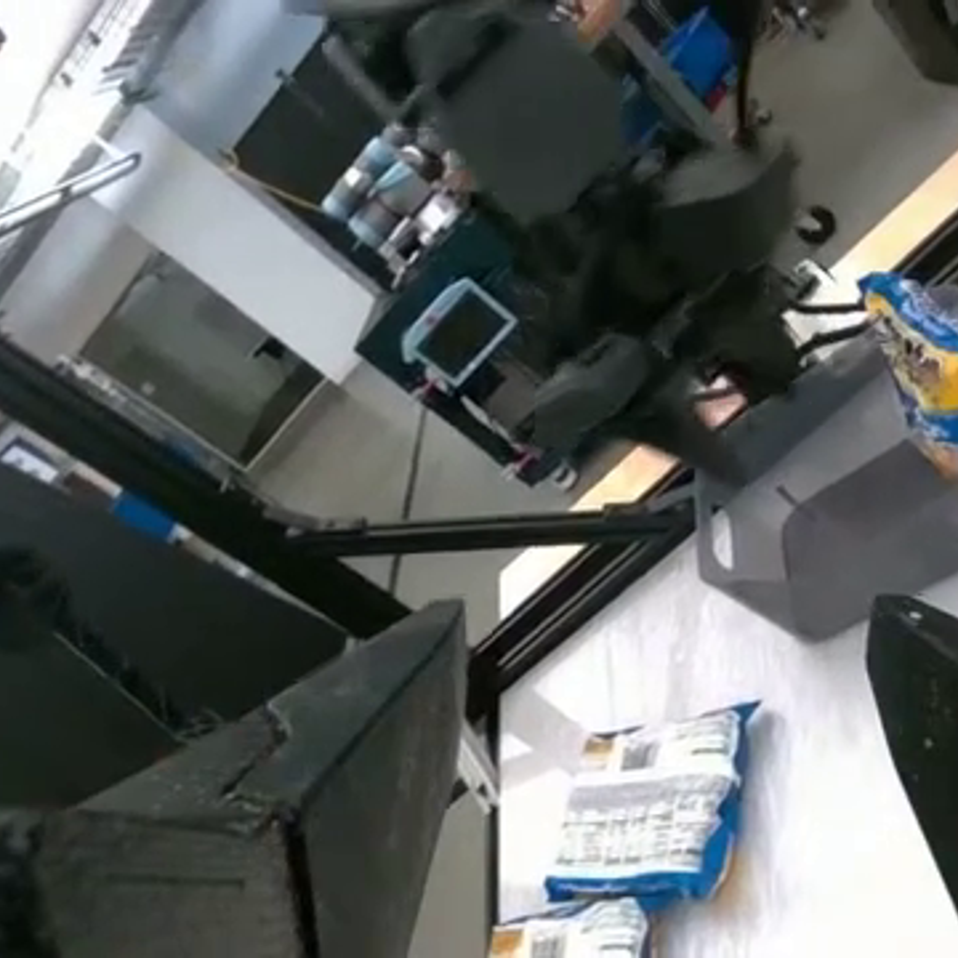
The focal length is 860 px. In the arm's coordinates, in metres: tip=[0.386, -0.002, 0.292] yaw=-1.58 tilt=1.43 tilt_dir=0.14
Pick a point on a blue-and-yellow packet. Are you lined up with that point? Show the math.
Blue-and-yellow packet: at (935, 360)
Spot straight below the gripper: right of the image
Gap right in the image ≈ 0.040 m (measured in the arm's xy plane; from this camera angle, the point appears left of the landing spot)
Gap up in the image ≈ 0.301 m
Image right, in the arm's axes = (cos(yaw), sin(yaw)) = (cos(-1.58), sin(-1.58)) = (-0.009, -1.000)
Image up, in the arm's axes = (-sin(yaw), cos(yaw)) = (1.000, -0.009)
Move = gap right * image right + gap up * image up = 0.040 * (-0.009, -1.000) + 0.301 * (1.000, -0.009) = (0.301, -0.043) m
Goal = tip + move = (0.386, -0.002) + (0.301, -0.043) = (0.687, -0.045) m
Distance to move = sqrt(0.301^2 + (-0.043)^2) = 0.304 m
Lined up (within 0.02 m)? 0.304 >= 0.02, so no
